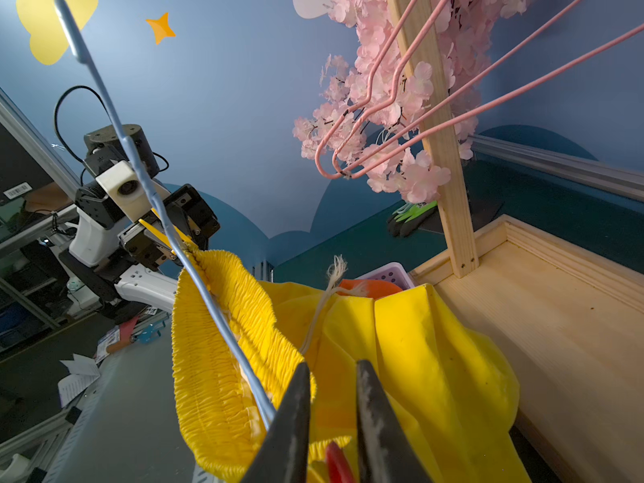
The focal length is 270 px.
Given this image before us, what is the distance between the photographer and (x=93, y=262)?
0.478 m

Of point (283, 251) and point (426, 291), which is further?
point (283, 251)

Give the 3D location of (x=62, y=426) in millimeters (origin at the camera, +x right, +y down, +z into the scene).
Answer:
(-647, 428, 716)

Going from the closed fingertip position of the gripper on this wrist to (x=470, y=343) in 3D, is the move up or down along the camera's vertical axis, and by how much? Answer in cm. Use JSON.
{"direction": "down", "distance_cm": 5.2}

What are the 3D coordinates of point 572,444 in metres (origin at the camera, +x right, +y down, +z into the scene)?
(0.271, 0.204, 0.297)

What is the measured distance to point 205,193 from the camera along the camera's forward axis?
77.5cm

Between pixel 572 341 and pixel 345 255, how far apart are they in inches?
19.25

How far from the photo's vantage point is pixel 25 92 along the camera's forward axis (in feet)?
1.922

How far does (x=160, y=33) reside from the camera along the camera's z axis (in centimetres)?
59.6

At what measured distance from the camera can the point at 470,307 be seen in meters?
0.465

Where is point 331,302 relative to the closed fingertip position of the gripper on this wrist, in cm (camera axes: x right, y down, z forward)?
(0.9, 2.0, 22.2)

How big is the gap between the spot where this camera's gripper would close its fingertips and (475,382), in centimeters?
24.5

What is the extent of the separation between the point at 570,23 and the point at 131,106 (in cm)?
91.7

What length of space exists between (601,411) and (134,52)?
3.238 ft

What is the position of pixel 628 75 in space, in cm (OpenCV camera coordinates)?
(47.8, -24.0, 39.4)

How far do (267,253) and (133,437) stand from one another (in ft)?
1.657

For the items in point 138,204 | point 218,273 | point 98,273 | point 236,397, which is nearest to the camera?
point 236,397

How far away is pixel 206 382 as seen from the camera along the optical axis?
0.227 metres

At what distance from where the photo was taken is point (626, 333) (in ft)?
1.124

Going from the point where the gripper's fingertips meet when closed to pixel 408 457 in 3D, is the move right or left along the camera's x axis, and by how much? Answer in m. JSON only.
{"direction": "right", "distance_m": 0.017}

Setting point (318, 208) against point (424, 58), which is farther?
point (318, 208)

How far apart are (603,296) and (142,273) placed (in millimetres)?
726

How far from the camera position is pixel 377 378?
9.0cm

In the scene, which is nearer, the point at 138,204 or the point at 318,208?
the point at 138,204

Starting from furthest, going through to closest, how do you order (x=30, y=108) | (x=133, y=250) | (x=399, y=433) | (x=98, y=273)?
1. (x=30, y=108)
2. (x=98, y=273)
3. (x=133, y=250)
4. (x=399, y=433)

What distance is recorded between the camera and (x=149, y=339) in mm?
848

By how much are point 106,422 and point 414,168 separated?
837 mm
